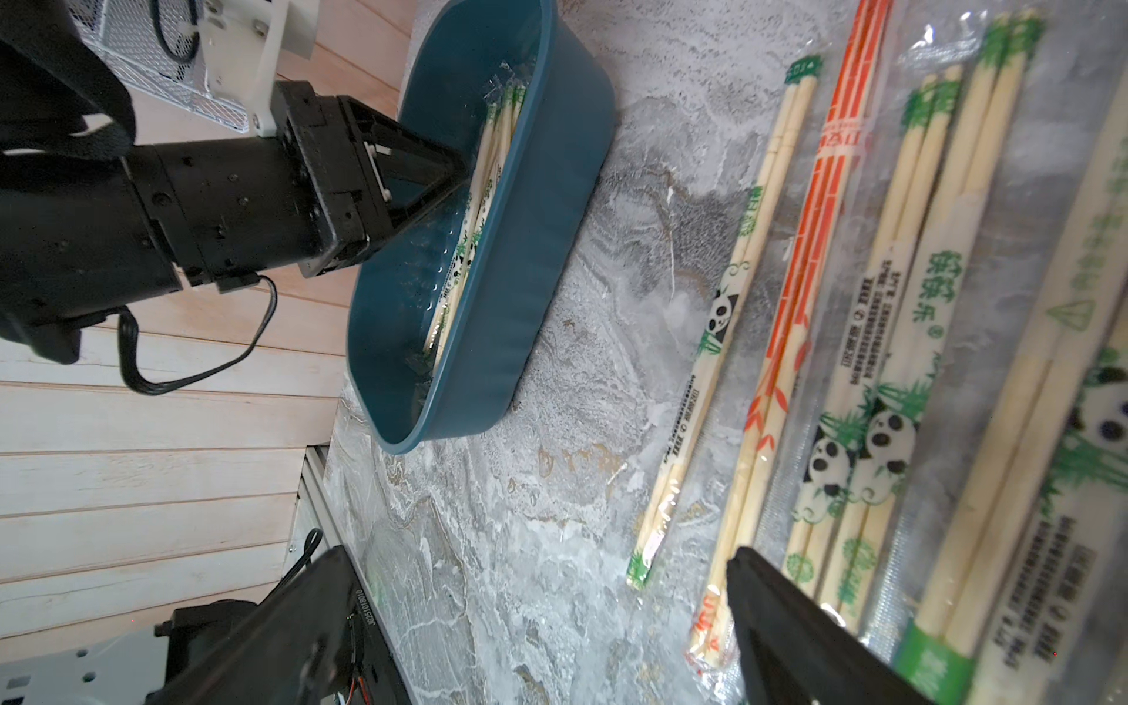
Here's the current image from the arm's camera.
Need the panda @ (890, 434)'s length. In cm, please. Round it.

3 cm.

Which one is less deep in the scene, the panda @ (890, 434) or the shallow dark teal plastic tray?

The panda.

